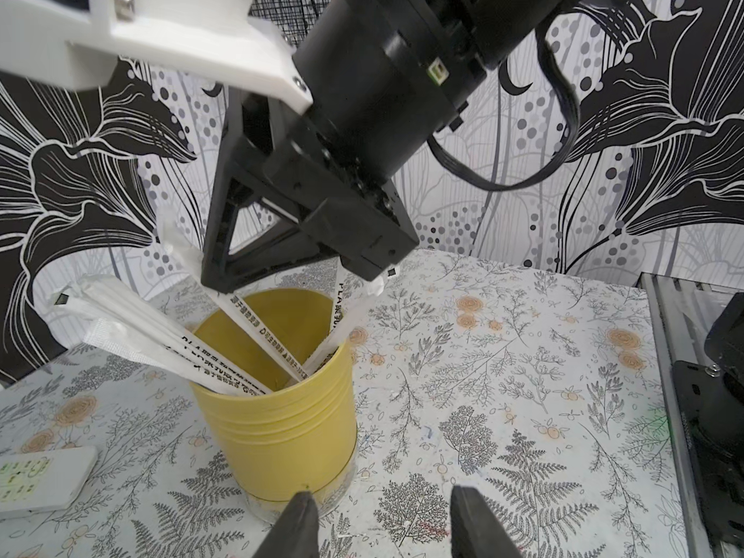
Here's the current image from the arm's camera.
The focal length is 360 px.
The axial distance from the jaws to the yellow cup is 0.109 m.
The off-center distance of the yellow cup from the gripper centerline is 0.060 m left.
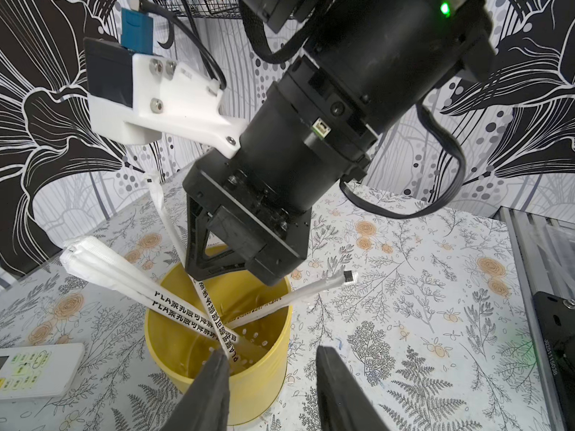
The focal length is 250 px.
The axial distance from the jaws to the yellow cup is 0.052 m.
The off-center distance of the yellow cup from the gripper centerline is 0.006 m left.
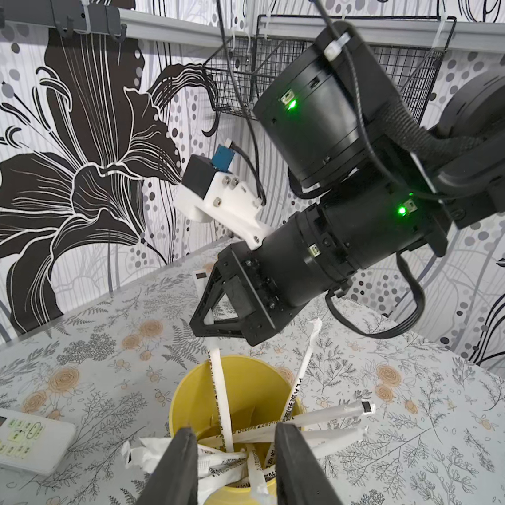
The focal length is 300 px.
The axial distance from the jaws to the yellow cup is 0.160 m.
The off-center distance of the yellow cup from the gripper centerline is 0.026 m right.
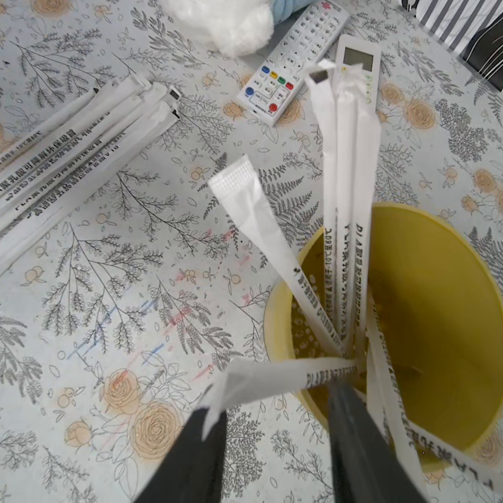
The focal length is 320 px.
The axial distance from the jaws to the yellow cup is 0.084 m.
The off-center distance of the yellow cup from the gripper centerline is 0.100 m right.
